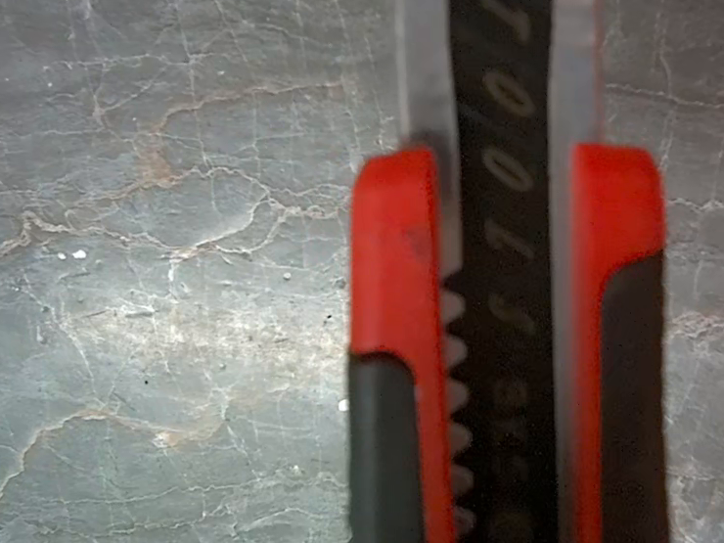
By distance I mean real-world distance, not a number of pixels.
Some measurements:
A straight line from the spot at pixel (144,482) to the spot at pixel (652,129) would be 8.7 inches long.
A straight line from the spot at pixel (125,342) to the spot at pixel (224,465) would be 2.1 inches long.
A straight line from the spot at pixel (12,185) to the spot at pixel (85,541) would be 5.0 inches long.
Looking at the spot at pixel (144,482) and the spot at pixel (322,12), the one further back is the spot at pixel (144,482).
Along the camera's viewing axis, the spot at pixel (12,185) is 9.9 inches out.
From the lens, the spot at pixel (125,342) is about 10.2 inches away.
